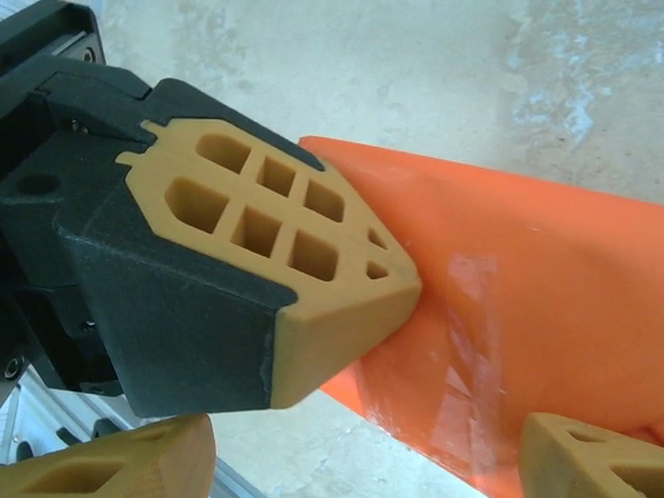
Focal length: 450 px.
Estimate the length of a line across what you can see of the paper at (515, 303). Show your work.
Actual size ≈ 7.2 cm
Edges: (479, 490), (540, 181)
Size in the image = sqrt((540 - 479)^2 + (490 - 181)^2) = 315 px
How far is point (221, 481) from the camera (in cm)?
36.7
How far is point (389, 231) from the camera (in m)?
0.111
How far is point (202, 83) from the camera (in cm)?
40.4
